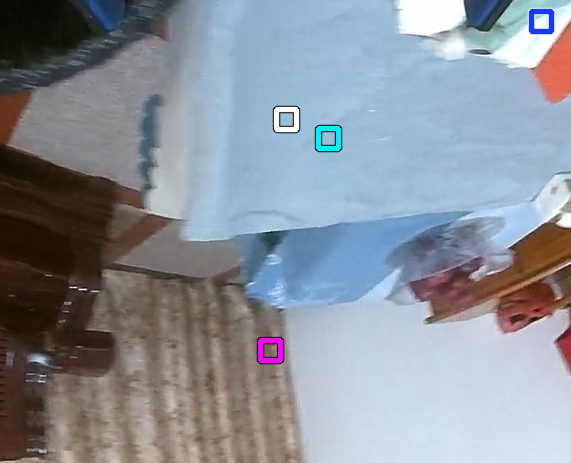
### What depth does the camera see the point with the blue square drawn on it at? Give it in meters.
~0.26 meters.

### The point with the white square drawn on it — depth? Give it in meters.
~0.37 meters.

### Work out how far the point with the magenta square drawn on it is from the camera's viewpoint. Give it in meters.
~2.62 meters.

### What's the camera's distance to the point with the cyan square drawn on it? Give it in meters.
~0.41 meters.

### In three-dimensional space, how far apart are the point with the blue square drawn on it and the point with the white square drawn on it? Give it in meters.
~0.24 meters.

